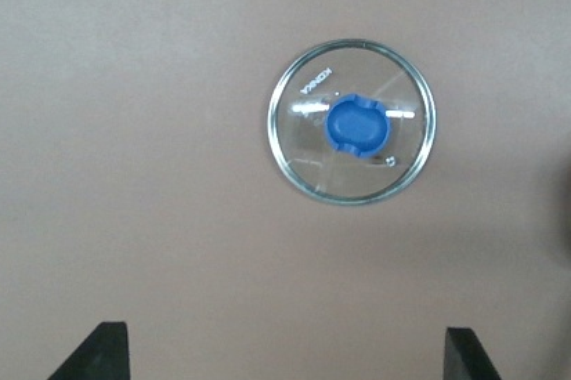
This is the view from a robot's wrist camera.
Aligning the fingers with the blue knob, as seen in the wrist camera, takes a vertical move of 2.3 inches up.
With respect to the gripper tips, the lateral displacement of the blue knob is 1.8 inches right.
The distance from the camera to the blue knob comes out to 19.9 inches.
